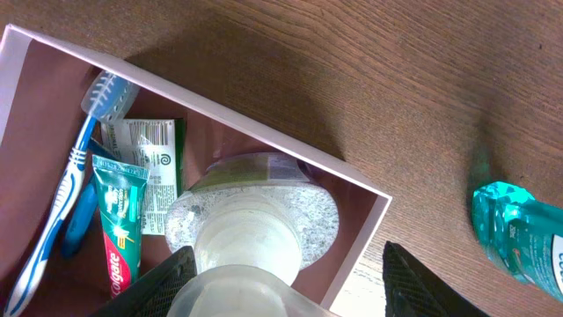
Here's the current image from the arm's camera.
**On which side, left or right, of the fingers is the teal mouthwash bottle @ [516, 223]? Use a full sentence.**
To reach the teal mouthwash bottle @ [516, 223], the hand has to go right.

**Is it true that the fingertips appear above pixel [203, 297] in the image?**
Yes.

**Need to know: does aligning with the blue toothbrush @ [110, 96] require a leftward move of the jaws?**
Yes.

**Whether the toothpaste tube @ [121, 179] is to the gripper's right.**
No.

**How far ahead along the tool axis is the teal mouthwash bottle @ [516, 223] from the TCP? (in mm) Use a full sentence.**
Depth-wise, along the approach, the teal mouthwash bottle @ [516, 223] lies in front of the fingers by 86 millimetres.

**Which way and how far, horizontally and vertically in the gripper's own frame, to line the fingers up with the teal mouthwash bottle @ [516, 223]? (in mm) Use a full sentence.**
To center the teal mouthwash bottle @ [516, 223] on the tool axis, the gripper moves 161 millimetres right and 49 millimetres down.

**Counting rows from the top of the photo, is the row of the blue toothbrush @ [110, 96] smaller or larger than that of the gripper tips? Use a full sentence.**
The row number is smaller for the blue toothbrush @ [110, 96].

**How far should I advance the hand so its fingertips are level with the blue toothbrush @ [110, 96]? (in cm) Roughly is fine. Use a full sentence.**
In the pointing direction, the distance still to close between the jaws and the blue toothbrush @ [110, 96] is 10 centimetres.

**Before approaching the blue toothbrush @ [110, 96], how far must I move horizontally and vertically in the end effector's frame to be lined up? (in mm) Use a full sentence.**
To line the gripper up with the blue toothbrush @ [110, 96] in its own frame, it should move 103 millimetres left and 34 millimetres up.

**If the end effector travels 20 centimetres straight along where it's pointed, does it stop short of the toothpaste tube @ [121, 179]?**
No.

